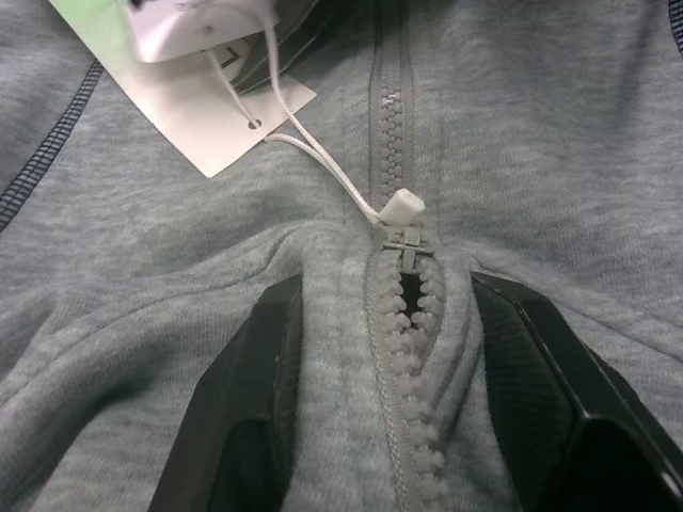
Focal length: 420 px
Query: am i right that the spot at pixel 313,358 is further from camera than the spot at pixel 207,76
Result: no
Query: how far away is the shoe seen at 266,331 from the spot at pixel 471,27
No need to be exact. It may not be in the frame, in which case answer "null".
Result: null
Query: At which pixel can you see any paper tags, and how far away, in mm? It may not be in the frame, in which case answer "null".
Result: 229,118, 127 millimetres
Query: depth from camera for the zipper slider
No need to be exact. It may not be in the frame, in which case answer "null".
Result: 99 millimetres
